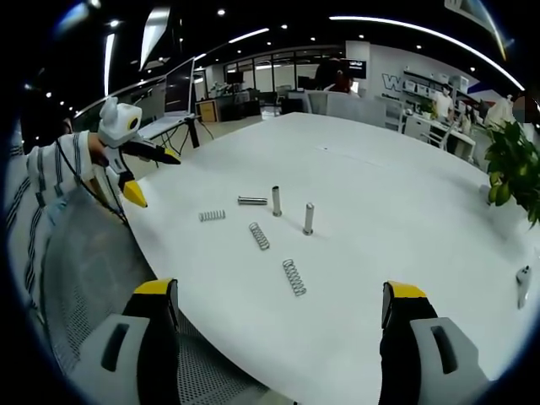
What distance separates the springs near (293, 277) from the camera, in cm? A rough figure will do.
23 centimetres
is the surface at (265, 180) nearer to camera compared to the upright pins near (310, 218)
no
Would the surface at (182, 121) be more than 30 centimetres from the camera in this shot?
yes
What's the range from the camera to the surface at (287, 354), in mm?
148 millimetres
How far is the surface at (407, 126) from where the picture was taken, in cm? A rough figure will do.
204 centimetres
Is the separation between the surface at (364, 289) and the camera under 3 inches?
no
